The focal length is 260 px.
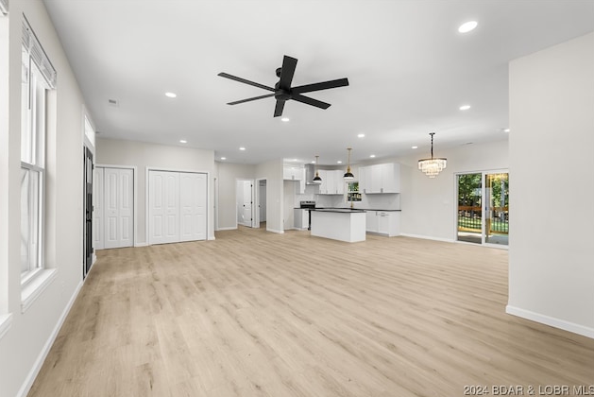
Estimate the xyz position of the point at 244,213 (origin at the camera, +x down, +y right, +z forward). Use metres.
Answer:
(0.69, -2.51, 12.22)

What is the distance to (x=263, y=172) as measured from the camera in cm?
1045

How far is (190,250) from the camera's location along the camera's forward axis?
6.32 meters

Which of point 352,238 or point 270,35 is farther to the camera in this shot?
point 352,238

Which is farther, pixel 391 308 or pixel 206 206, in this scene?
pixel 206 206

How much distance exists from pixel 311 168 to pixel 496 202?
6.05m

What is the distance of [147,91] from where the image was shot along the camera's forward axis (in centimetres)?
369

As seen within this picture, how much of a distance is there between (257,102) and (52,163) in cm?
260

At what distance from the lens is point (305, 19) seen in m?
2.20

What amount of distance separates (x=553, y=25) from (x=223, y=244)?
701cm

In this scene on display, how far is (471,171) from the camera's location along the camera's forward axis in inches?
283

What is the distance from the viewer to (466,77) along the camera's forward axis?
3247 millimetres

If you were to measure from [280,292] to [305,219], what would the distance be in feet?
23.4

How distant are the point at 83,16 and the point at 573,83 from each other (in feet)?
14.6

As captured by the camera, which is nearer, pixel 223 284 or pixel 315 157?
pixel 223 284

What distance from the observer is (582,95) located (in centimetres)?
239

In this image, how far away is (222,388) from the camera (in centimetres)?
167

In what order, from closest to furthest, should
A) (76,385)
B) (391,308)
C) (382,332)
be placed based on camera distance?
(76,385), (382,332), (391,308)

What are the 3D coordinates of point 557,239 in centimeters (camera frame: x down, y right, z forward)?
(40, 252, 250)

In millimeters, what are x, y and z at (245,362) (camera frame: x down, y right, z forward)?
(1231, -391, 1936)

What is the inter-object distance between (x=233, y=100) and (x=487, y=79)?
11.4 feet

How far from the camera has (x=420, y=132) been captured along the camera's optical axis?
233 inches

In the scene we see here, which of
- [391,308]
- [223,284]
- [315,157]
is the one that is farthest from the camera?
[315,157]
